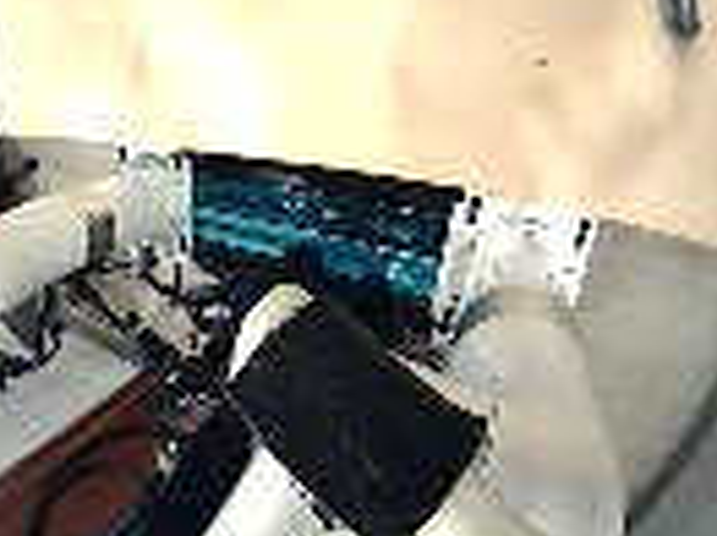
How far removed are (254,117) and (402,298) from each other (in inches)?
10.05

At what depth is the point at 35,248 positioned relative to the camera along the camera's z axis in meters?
0.31

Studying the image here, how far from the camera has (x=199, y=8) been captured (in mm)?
360

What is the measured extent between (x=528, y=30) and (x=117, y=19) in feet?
1.45

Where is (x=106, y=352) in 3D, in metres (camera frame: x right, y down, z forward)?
(-1.128, 0.427, 1.656)

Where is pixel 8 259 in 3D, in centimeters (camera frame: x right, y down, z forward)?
(-31.0, -0.2, 28.1)

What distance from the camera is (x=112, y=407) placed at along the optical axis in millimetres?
1396

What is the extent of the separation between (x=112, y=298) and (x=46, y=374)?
1.534 ft

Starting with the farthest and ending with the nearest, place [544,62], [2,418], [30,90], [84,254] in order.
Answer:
[2,418]
[30,90]
[84,254]
[544,62]

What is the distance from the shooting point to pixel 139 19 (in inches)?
14.91

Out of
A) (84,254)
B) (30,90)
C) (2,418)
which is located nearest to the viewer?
(84,254)

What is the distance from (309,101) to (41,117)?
0.45 meters

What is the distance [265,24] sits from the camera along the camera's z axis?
356mm

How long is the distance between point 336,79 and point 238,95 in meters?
0.11

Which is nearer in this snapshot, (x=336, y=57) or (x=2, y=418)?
(x=336, y=57)

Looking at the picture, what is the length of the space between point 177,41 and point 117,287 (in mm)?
1548

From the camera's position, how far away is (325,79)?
366 millimetres

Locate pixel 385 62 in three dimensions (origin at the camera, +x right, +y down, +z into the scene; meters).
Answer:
(0.033, -0.175, 0.348)

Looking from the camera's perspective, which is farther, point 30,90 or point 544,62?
point 30,90

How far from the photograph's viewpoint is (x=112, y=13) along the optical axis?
0.38m

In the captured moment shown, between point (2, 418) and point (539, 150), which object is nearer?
point (539, 150)

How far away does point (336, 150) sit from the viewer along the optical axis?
39.2 centimetres

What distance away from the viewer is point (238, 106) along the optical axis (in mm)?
398
